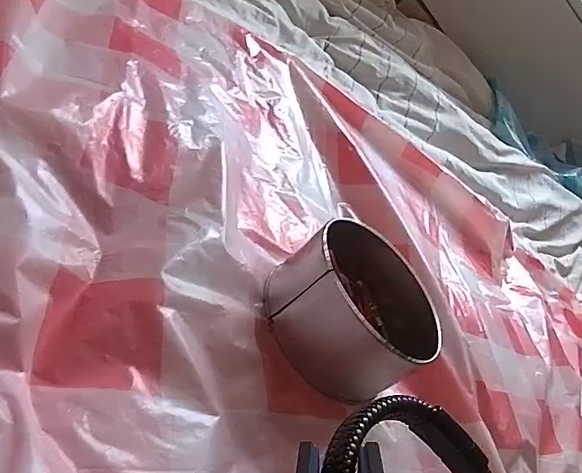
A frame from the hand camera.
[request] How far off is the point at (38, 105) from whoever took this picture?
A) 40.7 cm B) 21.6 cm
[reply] B)
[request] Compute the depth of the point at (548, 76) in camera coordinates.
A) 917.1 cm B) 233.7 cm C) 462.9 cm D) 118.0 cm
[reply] D)
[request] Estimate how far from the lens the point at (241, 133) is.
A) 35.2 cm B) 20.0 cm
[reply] A)
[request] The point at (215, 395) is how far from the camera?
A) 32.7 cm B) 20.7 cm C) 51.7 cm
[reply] B)
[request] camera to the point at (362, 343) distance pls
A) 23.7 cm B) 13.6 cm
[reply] A)
